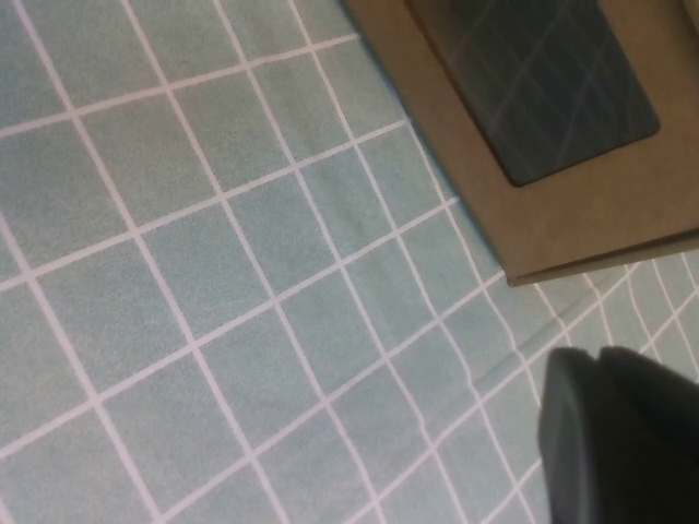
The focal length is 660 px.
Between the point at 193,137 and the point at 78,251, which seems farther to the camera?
the point at 193,137

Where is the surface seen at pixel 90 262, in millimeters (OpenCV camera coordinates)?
(-87, -2, 231)

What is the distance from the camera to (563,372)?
0.335 feet

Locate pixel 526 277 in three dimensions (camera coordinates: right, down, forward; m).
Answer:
(0.097, 0.004, 0.343)

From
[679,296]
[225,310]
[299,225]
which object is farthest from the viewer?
[679,296]

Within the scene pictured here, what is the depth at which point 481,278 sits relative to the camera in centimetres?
34.2

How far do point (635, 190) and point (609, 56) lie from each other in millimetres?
58

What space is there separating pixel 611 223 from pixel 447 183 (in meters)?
0.08

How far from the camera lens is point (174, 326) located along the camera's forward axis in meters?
0.24

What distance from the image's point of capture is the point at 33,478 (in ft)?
0.68

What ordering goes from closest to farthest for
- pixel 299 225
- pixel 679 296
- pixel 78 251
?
pixel 78 251 → pixel 299 225 → pixel 679 296

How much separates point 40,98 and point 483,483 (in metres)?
0.25

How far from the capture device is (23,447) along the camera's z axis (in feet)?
0.69

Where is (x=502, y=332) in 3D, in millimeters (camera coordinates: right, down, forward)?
(84, 33, 342)

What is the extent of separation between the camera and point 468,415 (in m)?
0.32

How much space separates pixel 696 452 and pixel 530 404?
27.4cm

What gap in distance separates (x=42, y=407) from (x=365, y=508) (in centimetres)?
13.4

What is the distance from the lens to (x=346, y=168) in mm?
305

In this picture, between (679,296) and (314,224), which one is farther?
(679,296)

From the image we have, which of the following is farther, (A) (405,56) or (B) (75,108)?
(A) (405,56)

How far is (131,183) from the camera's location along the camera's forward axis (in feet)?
0.80

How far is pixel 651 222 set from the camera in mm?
281
